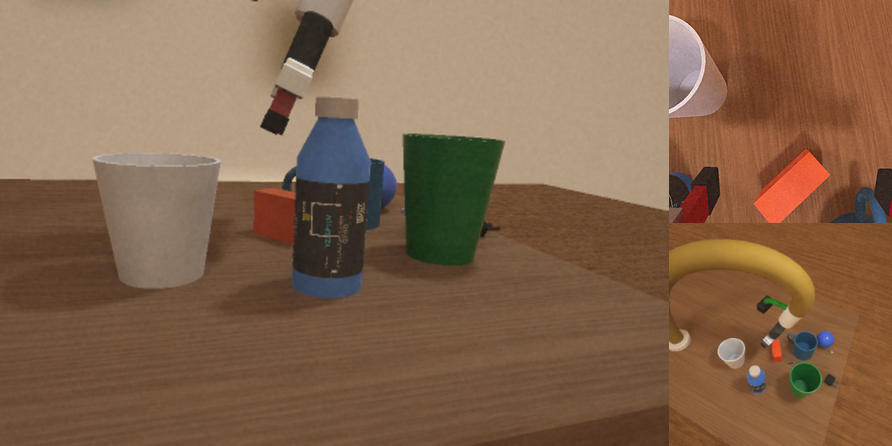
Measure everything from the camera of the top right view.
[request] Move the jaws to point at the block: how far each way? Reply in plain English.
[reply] The horizontal and vertical correction to target the block is 2 mm to the left and 41 mm down.
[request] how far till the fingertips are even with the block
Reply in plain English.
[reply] The axial distance from the jaws to the block is 50 mm.
